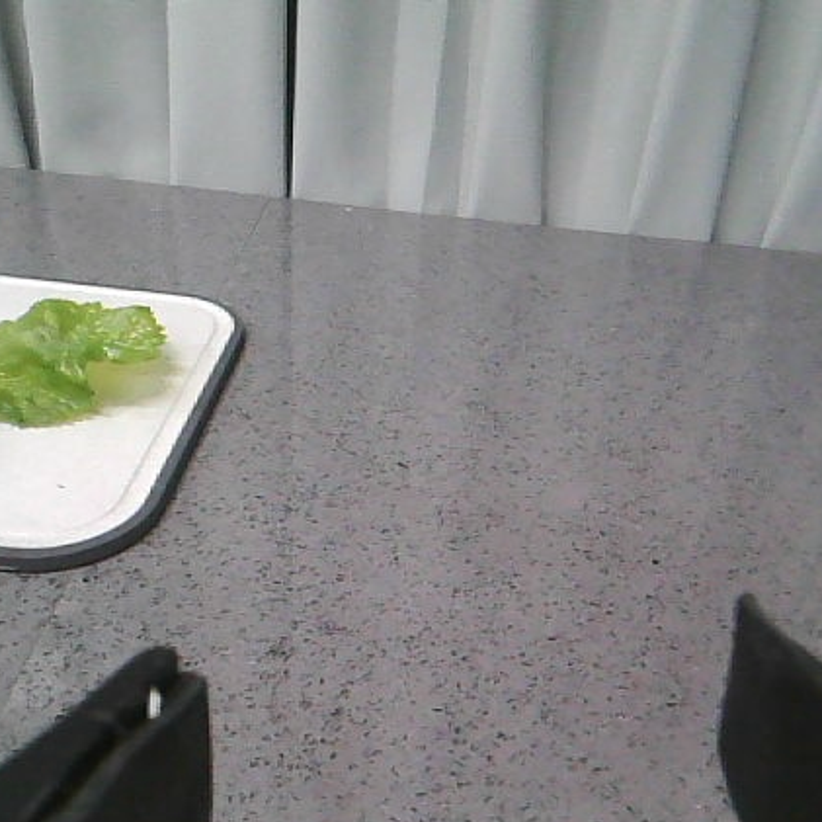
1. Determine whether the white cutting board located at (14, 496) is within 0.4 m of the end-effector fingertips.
yes
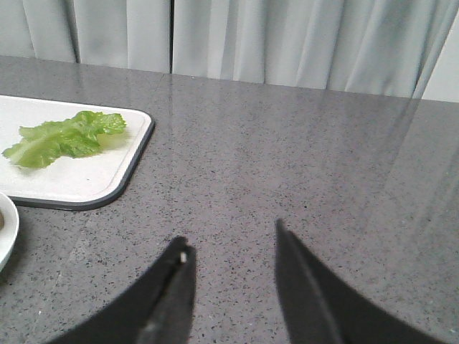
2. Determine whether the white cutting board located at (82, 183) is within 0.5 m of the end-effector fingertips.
yes
